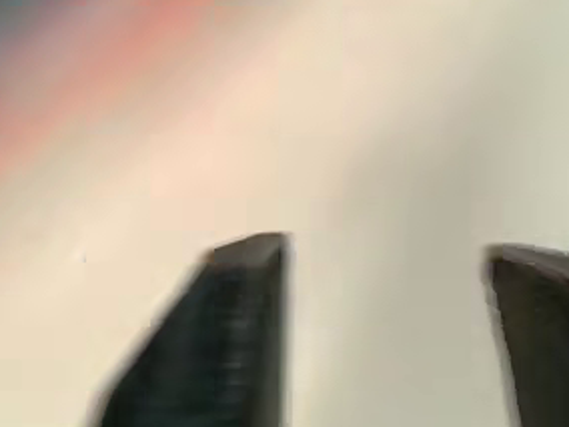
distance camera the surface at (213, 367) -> 7.1 centimetres, roughly.
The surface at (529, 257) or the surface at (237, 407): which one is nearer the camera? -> That would be the surface at (237, 407).
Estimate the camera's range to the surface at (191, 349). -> Estimated at 7.3 centimetres.
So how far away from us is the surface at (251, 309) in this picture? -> Somewhere near 7.7 centimetres.
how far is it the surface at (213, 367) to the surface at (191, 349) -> 0.3 centimetres or so.
